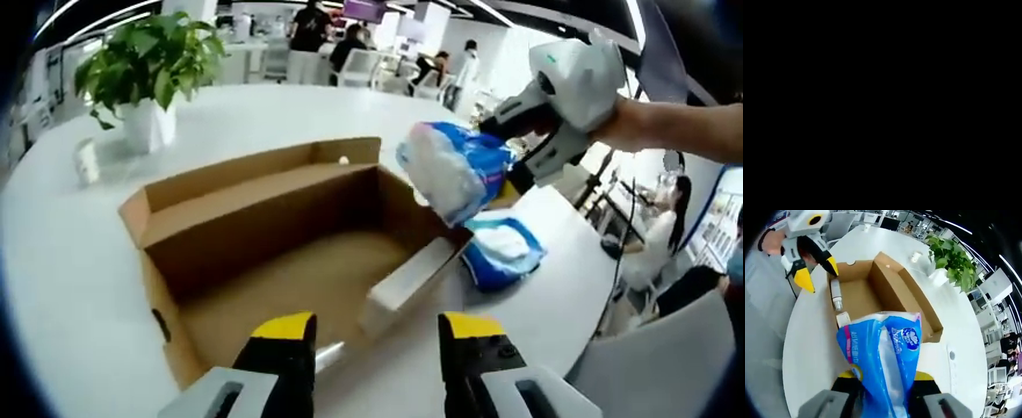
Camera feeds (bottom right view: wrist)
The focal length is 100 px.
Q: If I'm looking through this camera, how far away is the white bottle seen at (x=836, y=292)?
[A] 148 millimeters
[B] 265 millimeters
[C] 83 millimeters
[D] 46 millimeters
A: B
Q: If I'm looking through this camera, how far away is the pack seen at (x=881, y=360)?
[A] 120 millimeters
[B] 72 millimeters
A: B
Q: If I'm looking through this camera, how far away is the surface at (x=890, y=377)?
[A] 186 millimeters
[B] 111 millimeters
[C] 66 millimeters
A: C
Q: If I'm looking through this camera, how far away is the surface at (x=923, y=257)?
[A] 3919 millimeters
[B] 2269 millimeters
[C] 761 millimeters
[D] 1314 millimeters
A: C
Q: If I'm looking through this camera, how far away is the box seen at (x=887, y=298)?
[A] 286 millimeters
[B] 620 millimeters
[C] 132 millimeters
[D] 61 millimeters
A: A
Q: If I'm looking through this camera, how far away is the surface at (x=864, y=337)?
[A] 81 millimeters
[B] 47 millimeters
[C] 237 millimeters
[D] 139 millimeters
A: A
